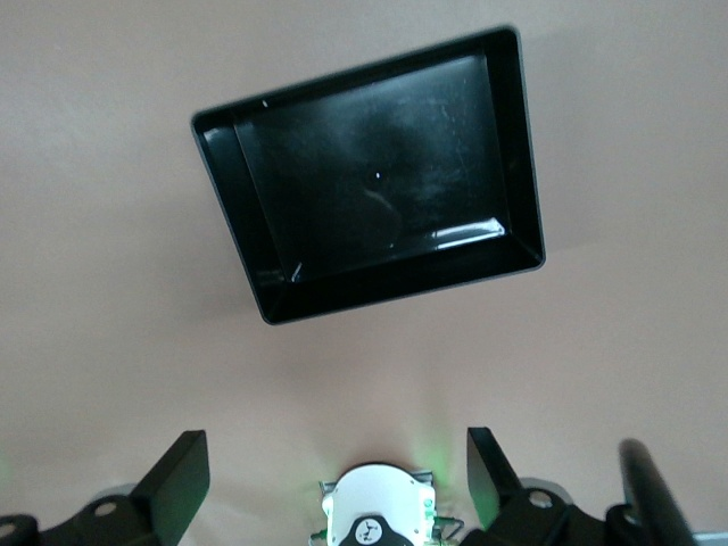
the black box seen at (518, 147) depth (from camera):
46.3 cm
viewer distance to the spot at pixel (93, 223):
57.6 cm
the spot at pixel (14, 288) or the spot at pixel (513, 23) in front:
the spot at pixel (513, 23)
